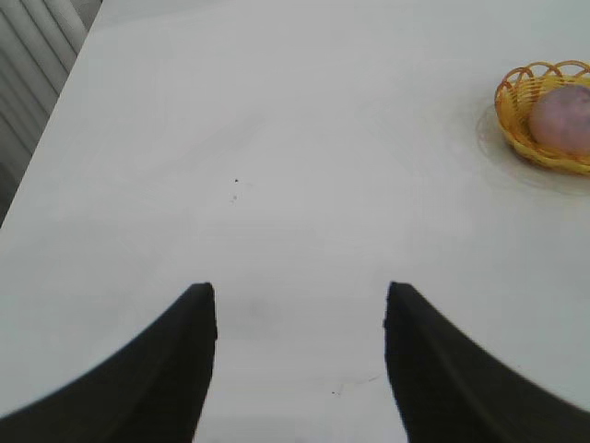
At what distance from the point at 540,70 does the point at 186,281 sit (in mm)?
425

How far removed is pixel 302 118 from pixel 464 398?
43.6 centimetres

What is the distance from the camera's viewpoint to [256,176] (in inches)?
17.39

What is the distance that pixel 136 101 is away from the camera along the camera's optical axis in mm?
518

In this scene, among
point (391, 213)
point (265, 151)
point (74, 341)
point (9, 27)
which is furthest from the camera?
point (9, 27)

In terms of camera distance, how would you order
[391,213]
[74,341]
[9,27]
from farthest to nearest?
[9,27], [391,213], [74,341]

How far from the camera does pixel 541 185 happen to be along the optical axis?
1.351 feet

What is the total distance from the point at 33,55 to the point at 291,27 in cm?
40.6

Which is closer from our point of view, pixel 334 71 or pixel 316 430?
pixel 316 430

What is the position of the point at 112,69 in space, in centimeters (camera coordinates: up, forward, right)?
(16.1, 55.3, -21.7)

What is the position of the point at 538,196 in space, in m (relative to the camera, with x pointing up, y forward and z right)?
(0.011, 0.405, 0.201)

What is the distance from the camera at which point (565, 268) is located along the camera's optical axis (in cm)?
36.1

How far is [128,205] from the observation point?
0.430 m

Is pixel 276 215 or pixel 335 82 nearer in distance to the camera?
pixel 276 215

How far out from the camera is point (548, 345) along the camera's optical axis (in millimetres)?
325

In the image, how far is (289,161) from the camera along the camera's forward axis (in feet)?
1.484

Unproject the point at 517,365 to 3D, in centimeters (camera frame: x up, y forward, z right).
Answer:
(-10.3, 31.8, 14.4)

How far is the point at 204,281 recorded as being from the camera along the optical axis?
0.372m

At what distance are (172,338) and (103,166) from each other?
0.411 metres

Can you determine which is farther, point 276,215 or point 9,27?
point 9,27

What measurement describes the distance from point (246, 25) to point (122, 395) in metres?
0.585

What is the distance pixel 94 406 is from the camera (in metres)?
0.069

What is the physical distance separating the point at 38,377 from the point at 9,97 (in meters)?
0.566
